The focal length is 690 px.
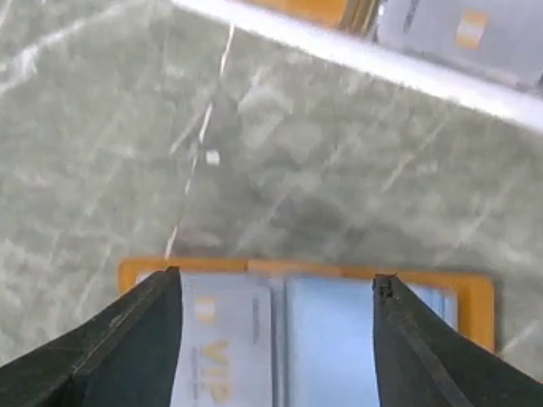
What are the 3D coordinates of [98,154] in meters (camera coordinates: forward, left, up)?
(0.333, 0.082, 0.024)

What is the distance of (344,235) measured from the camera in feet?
0.897

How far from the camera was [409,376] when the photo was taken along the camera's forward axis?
95 millimetres

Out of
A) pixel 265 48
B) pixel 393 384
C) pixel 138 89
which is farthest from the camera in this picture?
pixel 138 89

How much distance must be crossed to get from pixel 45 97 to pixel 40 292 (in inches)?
3.93

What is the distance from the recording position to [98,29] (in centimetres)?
32.6

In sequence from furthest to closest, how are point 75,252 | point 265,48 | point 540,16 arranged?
point 75,252
point 265,48
point 540,16

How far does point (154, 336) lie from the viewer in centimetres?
12.2

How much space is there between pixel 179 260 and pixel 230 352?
48mm

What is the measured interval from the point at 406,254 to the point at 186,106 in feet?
0.384

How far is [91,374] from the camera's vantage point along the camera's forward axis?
89 millimetres

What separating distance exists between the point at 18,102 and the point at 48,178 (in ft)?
0.142

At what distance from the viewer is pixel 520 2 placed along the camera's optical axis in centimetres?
21.4

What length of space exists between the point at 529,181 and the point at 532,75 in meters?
0.042

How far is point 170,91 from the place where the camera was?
309 mm

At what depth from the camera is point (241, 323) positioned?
28.3 cm

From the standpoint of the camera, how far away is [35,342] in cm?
36.5

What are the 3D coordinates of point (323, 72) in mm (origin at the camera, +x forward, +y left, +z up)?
(272, -21, 52)

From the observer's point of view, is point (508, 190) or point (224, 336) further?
point (224, 336)

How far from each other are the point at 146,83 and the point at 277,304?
118 mm

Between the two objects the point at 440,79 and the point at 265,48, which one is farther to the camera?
the point at 265,48

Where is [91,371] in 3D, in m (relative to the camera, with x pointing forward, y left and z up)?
(0.090, 0.023, -0.022)

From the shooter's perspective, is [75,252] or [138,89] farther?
[75,252]
